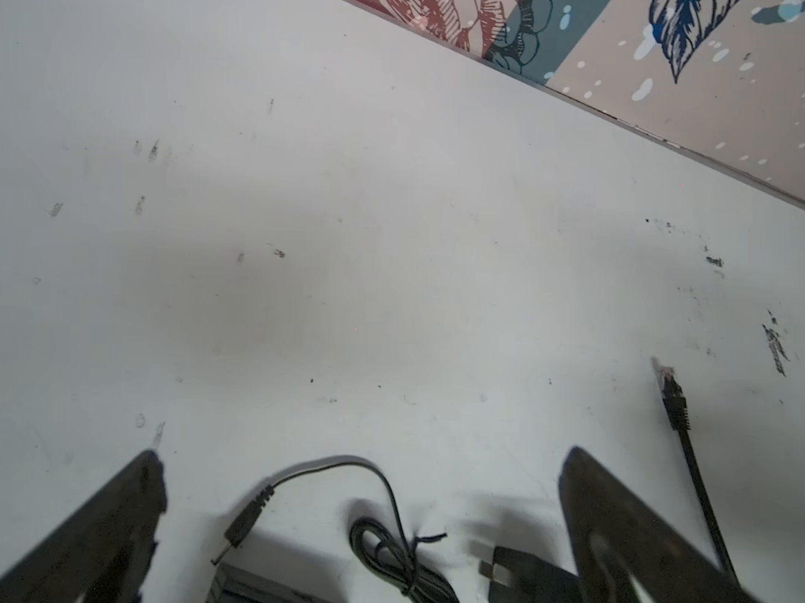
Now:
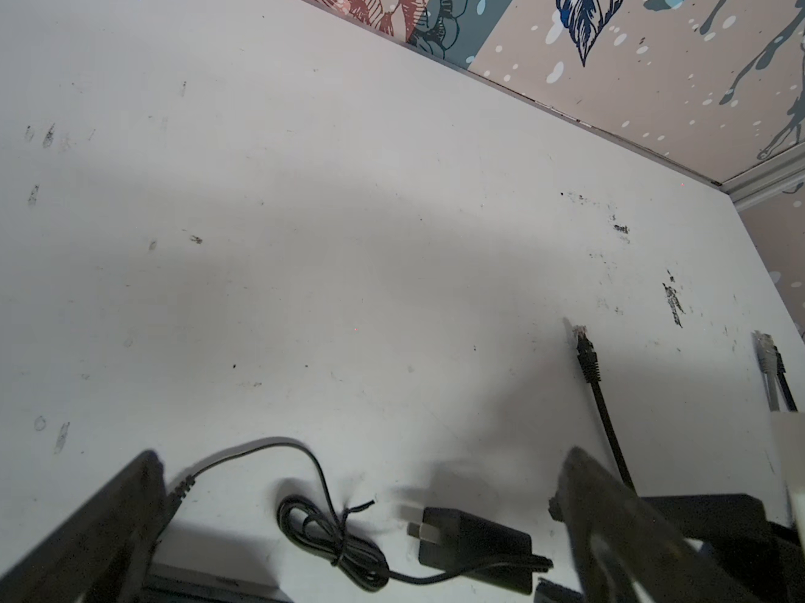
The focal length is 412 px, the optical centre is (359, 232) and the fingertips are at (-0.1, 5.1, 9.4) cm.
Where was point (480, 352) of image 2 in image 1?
[555, 386]
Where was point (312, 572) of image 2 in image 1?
[382, 598]
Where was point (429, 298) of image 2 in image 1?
[503, 325]
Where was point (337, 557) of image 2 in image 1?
[407, 587]
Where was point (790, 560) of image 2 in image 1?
out of view
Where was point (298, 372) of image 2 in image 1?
[372, 392]
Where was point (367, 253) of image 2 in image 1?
[441, 275]
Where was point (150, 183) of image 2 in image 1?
[240, 196]
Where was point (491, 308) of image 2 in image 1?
[566, 340]
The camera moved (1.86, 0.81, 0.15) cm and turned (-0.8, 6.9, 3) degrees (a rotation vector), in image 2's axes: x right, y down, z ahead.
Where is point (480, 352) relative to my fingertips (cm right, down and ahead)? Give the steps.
In image 1: (555, 386)
Lens distortion: small
Corrected for the turn = (555, 386) rotated by (0.8, -6.9, -3) degrees = (504, 364)
Parallax in x = 504 - 480 = 24 px
Pixels from centre = 504 - 359 = 145 px
Depth = (focal length * move right - pixels from centre * move ahead) / parallax = (412 * 1.86 - 145 * 0.15) / 24 = (766.32 - 21.75) / 24 = 744.57 / 24 = 31.0 cm
Right of the camera: about 9.1 cm
Down from the camera: about 8.4 cm
From the fingertips = (right, down, depth) - fingertips = (9.1, 8.4, 31.0) - (-0.1, 5.1, 9.4) = (9.2, 3.3, 21.6) cm
Between the fingers? no
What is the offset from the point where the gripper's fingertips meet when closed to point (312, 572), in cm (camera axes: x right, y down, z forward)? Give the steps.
In image 1: (382, 598)
Lens distortion: small
Corrected for the turn = (382, 598) rotated by (0.8, -6.9, -3) degrees = (351, 587)
Parallax in x = 351 - 312 = 39 px
Pixels from centre = 351 - 359 = -8 px
Depth = (focal length * move right - pixels from centre * move ahead) / parallax = (412 * 1.86 - (-8) * 0.15) / 39 = (766.32 - (-1.2)) / 39 = 767.52 / 39 = 19.7 cm
Right of the camera: about -2.2 cm
Down from the camera: about 15.3 cm
From the fingertips = (right, down, depth) - fingertips = (-2.2, 15.3, 19.7) - (-0.1, 5.1, 9.4) = (-2.1, 10.2, 10.3) cm
Between the fingers? no
